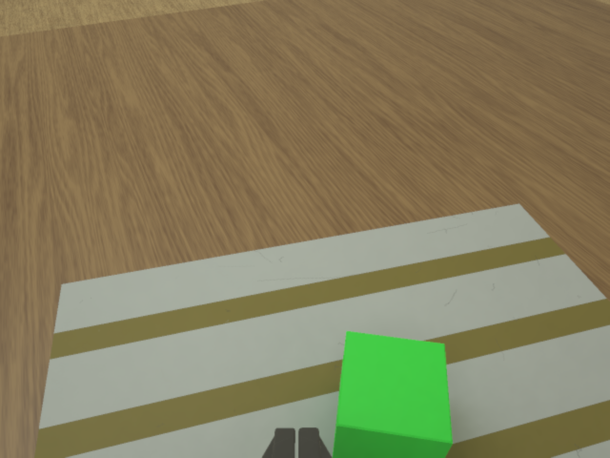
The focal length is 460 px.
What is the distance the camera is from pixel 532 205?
317 millimetres

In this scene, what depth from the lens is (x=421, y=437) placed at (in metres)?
0.161

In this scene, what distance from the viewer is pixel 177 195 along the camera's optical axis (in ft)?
1.053

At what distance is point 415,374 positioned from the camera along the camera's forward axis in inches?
7.00

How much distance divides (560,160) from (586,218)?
6.7 cm

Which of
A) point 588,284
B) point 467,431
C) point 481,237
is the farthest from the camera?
point 481,237

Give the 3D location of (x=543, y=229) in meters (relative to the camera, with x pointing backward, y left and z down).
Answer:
(-0.300, -0.155, 0.000)

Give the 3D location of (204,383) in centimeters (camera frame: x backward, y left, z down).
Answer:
(-21.8, 4.7, 7.3)

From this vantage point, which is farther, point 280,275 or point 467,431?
point 280,275

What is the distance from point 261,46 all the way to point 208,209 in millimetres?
277

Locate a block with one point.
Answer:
[393, 399]

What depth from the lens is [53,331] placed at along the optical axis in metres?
0.239

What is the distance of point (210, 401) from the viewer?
0.211m

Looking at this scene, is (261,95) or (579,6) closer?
(261,95)

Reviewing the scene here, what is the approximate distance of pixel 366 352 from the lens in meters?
0.185

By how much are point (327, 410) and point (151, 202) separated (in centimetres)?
18.6

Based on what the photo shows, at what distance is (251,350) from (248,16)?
0.481m

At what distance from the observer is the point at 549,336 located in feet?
0.783
